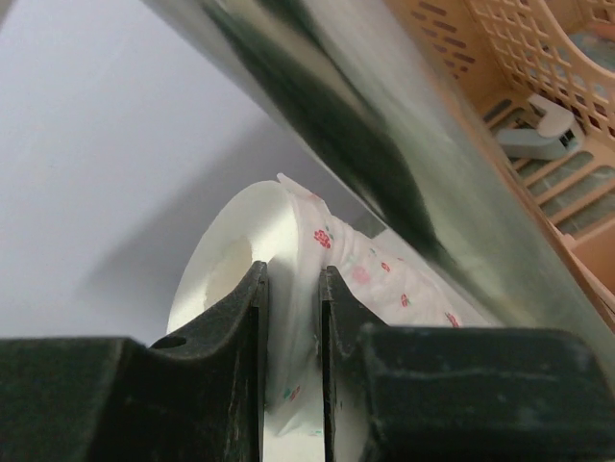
> Please report the distance between the lens and the spot at pixel (248,297). Tell me briefly.
I'd estimate 104 millimeters.
> camera distance: the spot at pixel (540,90) less than the spot at pixel (41,222)?
yes
> Depth of the spot at pixel (61,233) from the viewer? Tell me briefly.
I'd estimate 437 millimeters.
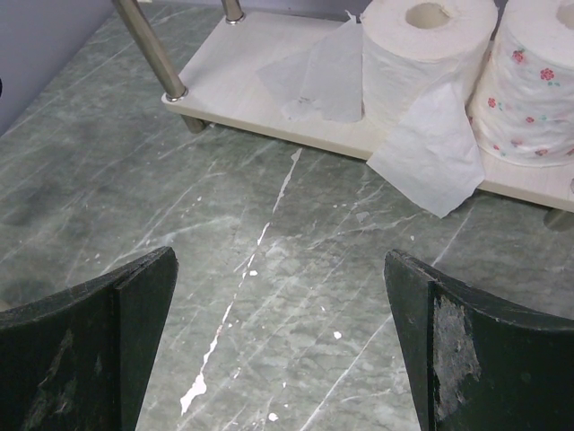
> Please report the distance between the lens and the spot at pixel (329,304). Tell me briefly.
I'd estimate 361 millimeters.
> camera distance: the spot at pixel (517,395) less than the spot at pixel (321,401)?
yes
> Depth of the spot at pixel (99,199) from the viewer? Tell me briefly.
I'd estimate 479 millimeters.
